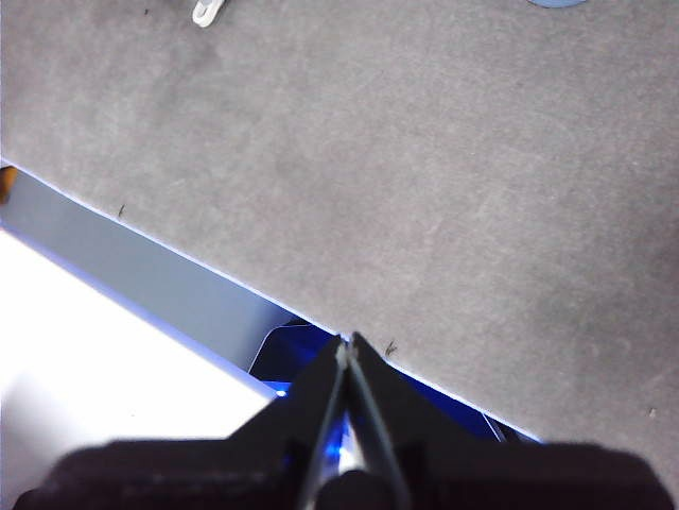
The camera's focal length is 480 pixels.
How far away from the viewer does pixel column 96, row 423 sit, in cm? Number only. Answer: 33.0
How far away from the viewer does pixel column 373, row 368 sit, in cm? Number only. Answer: 10.8
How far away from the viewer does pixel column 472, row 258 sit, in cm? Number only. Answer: 26.3
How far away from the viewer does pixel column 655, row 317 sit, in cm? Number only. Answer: 23.0
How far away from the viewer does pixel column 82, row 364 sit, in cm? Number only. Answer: 33.8
